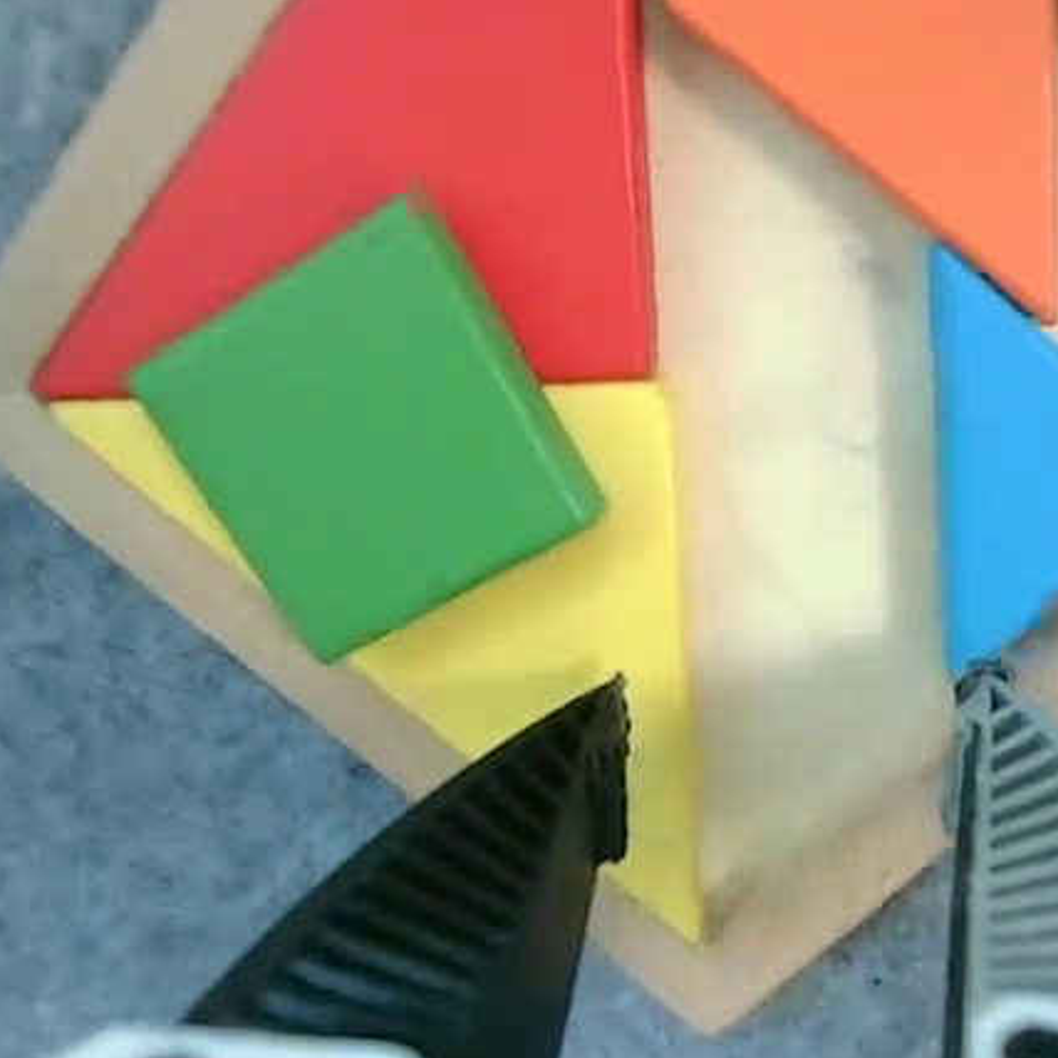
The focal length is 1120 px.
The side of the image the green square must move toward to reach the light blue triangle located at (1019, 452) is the right.
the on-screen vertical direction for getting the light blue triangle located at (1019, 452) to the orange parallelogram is up
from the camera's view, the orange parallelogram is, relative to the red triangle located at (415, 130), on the right.
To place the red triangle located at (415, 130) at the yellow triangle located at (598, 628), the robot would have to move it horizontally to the right in the image.
